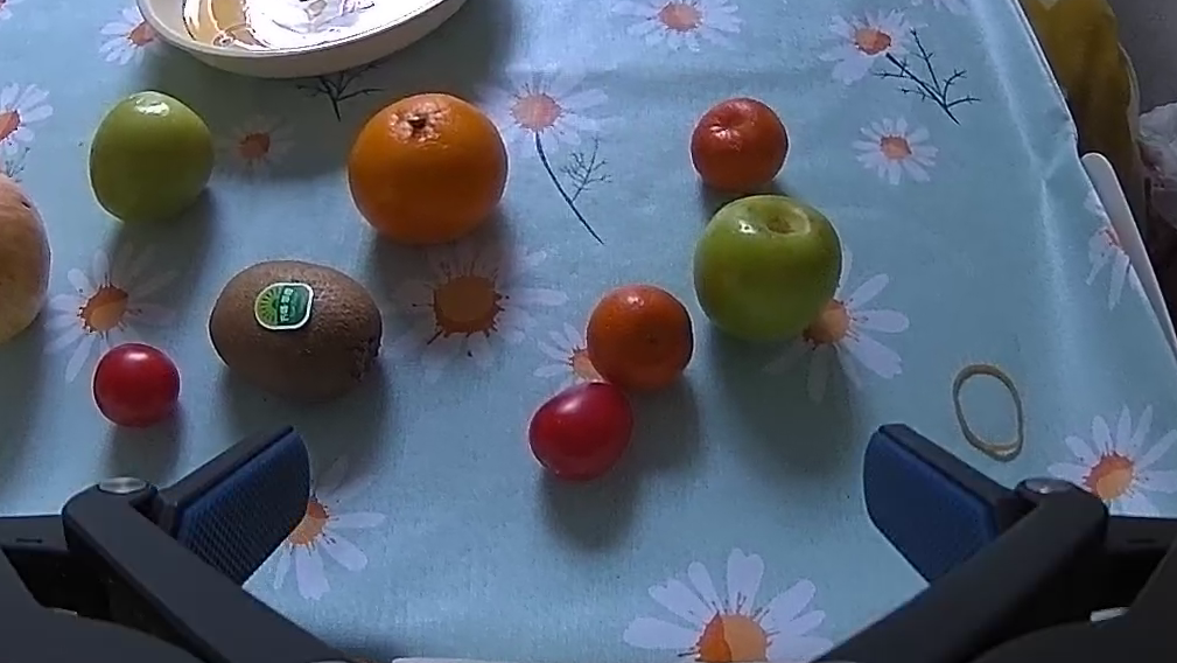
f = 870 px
Suppose the kiwi @ (298,328) is pushed on its right side, camera view. Does it slide toward the small mandarin @ (638,335)? -> No.
From the camera's viewpoint, should the kiwi @ (298,328) be moved left or right to close the sideways gap to the small mandarin @ (638,335)? -> Right.
Ranking the objects by how close they appear to the image's bottom edge, closest first, does the green apple @ (764,265) rank above the red tomato @ (581,430)? -> No.
